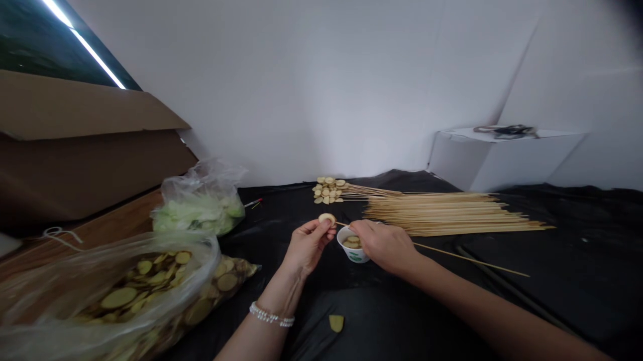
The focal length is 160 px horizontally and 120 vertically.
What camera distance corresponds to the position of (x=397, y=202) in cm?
47.4

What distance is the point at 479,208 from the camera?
40.5 cm

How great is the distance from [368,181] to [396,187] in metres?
0.116

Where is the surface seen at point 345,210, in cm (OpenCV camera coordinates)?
(5.8, 11.6, 49.0)

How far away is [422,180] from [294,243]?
1.877 ft

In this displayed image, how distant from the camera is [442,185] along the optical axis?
0.558 m

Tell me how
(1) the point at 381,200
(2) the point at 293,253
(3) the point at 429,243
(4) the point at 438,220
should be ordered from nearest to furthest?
(2) the point at 293,253 → (3) the point at 429,243 → (4) the point at 438,220 → (1) the point at 381,200

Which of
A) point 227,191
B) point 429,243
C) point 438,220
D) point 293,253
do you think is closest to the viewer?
point 293,253

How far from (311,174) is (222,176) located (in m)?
0.348

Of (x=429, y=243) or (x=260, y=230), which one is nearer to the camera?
(x=429, y=243)

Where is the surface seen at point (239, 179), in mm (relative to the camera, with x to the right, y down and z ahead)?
(-258, -11, 462)

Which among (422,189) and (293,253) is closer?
(293,253)

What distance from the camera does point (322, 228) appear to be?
0.927 ft

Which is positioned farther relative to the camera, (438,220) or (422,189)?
(422,189)

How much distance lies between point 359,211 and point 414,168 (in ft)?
1.363

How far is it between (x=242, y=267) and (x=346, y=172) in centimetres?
54.6

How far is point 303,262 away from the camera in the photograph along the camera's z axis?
0.248 m

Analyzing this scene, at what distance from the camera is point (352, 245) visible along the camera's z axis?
315 mm

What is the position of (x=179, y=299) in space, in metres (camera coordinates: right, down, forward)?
(-0.196, 0.206, 0.208)

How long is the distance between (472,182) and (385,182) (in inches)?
10.16

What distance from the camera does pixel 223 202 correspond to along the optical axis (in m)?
0.479

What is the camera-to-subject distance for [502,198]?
43.0 centimetres

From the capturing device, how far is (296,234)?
291 mm
